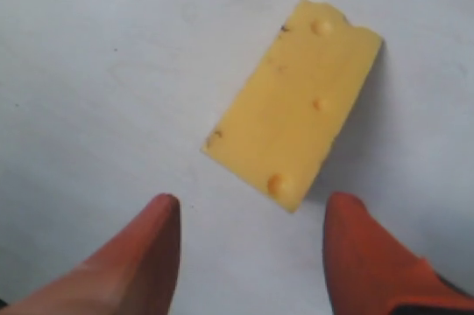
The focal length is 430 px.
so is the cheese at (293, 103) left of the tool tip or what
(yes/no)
no
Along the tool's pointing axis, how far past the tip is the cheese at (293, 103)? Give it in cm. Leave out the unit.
2.3
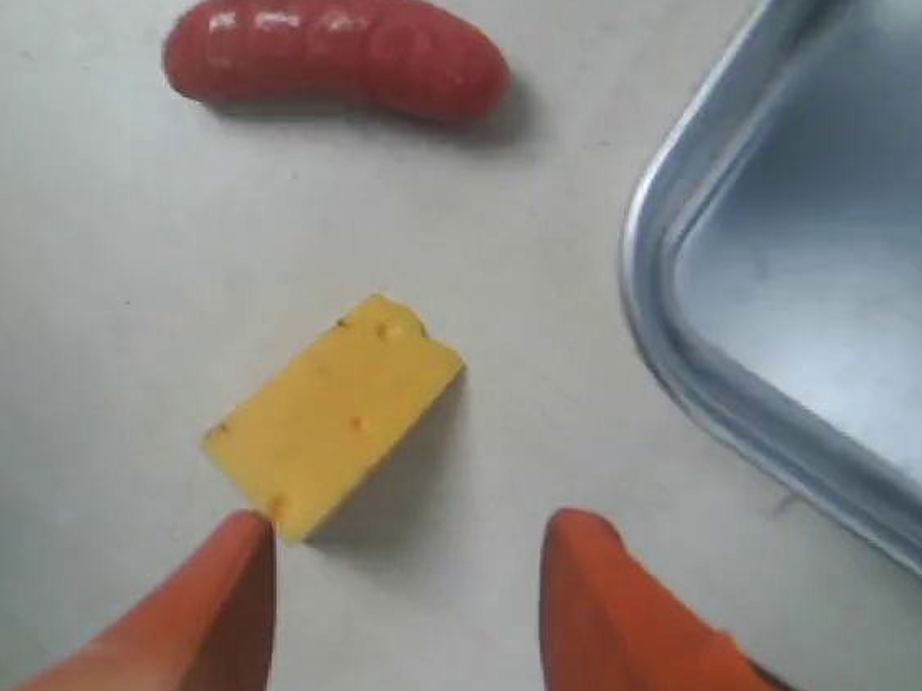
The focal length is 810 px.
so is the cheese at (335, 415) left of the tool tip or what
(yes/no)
yes
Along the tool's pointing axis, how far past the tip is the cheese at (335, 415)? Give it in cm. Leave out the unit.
8.6
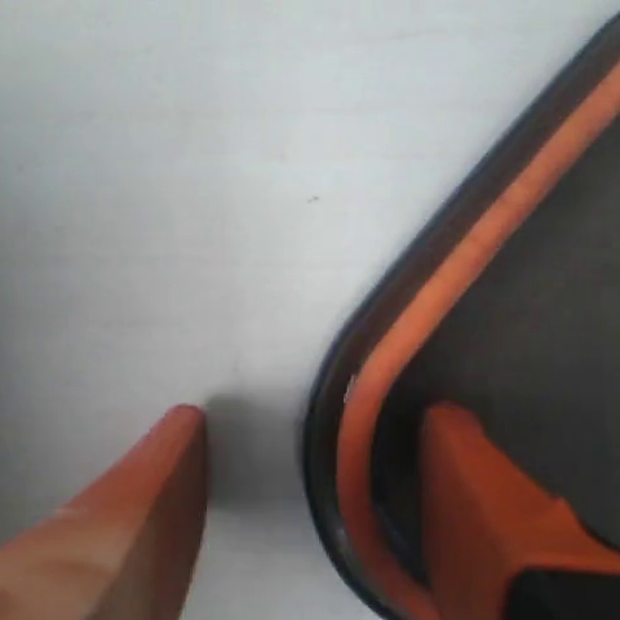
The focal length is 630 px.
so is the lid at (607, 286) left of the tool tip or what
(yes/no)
no
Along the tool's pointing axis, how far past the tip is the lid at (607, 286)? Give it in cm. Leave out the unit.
2.2
